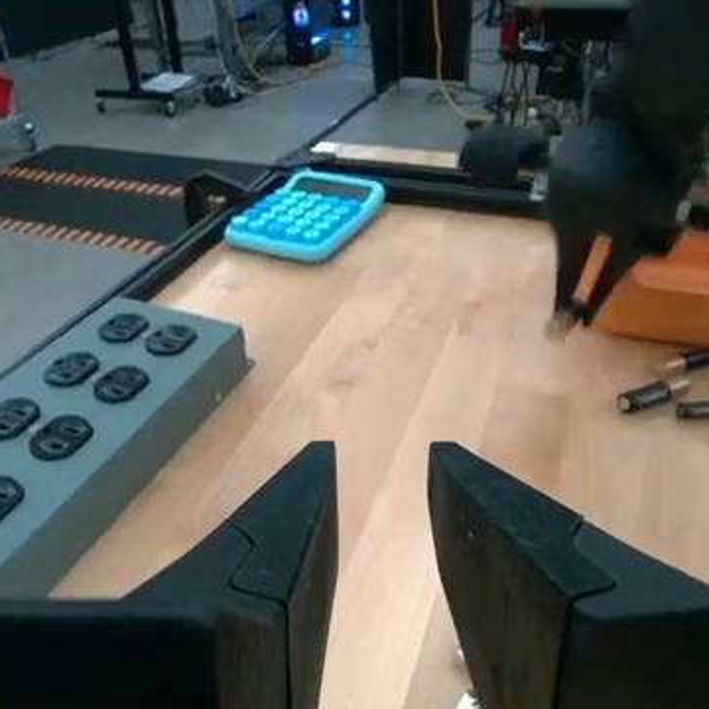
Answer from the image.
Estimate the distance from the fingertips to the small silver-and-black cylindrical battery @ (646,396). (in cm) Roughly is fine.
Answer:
~35 cm
